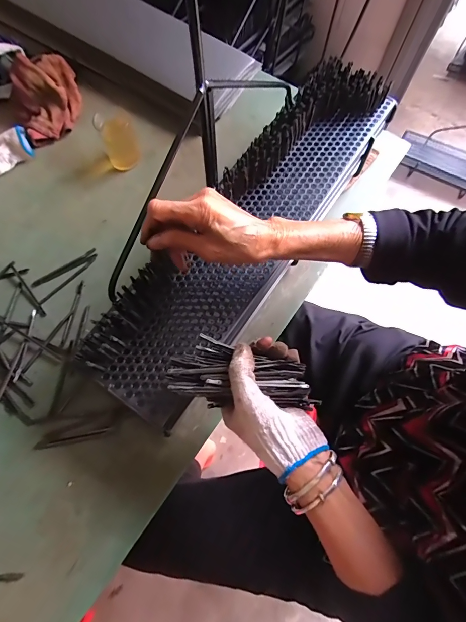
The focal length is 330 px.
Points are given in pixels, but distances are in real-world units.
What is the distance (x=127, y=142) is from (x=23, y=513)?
0.562m

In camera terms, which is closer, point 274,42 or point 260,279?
point 260,279

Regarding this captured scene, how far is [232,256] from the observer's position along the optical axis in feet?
1.101

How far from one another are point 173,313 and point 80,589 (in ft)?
1.089

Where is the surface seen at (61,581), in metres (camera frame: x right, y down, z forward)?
(-0.200, 0.314, 0.388)

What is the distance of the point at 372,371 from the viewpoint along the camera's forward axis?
479mm

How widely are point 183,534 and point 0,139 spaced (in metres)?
0.720

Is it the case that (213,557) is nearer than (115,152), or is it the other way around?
(213,557)

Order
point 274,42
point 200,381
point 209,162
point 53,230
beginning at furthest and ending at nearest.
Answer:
point 274,42, point 53,230, point 209,162, point 200,381

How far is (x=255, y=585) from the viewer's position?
0.463m

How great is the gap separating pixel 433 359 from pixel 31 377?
544 mm

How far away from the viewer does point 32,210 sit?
1.802ft

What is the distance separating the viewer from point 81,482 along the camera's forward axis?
42.2 cm

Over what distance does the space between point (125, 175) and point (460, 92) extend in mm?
1987

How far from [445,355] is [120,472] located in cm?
44.4

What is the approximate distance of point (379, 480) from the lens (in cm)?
36.2

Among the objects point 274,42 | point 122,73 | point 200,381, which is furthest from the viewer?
point 274,42

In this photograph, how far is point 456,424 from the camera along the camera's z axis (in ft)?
0.905

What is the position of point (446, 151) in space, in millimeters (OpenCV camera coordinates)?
(880, -661, 1357)

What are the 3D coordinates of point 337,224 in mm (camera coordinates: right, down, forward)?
(116, -96, 364)

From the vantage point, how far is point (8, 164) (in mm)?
592

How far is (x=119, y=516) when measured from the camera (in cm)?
40.9

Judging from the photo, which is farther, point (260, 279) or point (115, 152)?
point (115, 152)
